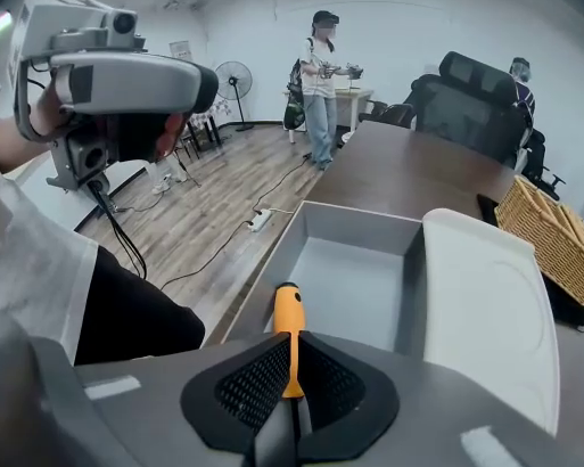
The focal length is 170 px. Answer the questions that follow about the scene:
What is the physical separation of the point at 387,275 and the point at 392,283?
1.0 centimetres

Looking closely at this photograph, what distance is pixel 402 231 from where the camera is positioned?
6.24 inches

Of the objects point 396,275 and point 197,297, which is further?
point 197,297

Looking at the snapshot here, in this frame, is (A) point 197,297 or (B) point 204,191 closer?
(A) point 197,297

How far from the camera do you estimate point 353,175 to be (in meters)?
0.322

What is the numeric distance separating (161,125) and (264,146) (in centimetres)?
267.6

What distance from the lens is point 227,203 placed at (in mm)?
1523

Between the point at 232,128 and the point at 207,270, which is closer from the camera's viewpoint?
the point at 207,270

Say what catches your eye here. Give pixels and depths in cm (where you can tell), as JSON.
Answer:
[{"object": "orange-handled screwdriver", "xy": [288, 326], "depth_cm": 12.4}, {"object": "wicker basket", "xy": [559, 237]}, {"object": "open grey box", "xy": [351, 269], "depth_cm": 17.8}]

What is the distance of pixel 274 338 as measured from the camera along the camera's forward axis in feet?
0.302

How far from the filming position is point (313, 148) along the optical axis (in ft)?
5.386

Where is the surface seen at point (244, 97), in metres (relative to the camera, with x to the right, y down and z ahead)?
(-0.987, -2.812, 3.026)

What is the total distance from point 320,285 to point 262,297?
0.064 metres

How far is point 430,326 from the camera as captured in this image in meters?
0.079

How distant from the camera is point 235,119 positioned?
3450mm

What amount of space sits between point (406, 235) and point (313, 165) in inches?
73.84

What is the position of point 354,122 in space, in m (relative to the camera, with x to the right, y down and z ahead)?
(0.746, -1.363, 1.851)

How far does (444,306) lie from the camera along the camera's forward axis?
0.083m
